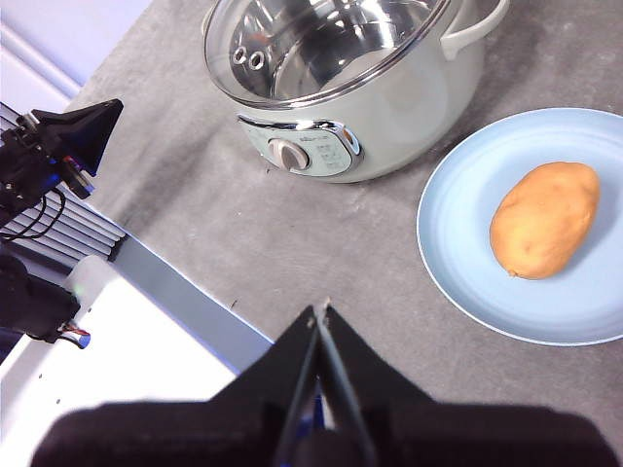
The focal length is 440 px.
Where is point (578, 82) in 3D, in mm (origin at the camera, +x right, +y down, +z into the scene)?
(238, -138, 404)

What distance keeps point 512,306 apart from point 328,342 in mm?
281

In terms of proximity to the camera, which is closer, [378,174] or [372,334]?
[372,334]

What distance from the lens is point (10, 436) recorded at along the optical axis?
0.519 meters

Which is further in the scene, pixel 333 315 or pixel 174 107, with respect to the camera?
pixel 174 107

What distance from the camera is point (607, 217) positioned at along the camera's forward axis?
1.122ft

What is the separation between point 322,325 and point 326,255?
32.0 cm

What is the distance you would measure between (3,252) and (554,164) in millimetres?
540

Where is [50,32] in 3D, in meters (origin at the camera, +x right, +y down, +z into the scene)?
(-0.772, -0.573, 1.259)

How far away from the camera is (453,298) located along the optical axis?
0.348 meters

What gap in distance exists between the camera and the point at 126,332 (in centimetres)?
50.9

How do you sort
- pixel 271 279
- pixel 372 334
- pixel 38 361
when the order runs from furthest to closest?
pixel 38 361, pixel 271 279, pixel 372 334

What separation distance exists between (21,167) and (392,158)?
353mm

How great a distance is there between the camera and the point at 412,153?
0.401 metres

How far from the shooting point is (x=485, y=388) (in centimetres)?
33.1

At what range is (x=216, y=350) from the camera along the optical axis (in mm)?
461

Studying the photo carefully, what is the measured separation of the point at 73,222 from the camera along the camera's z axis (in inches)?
61.51
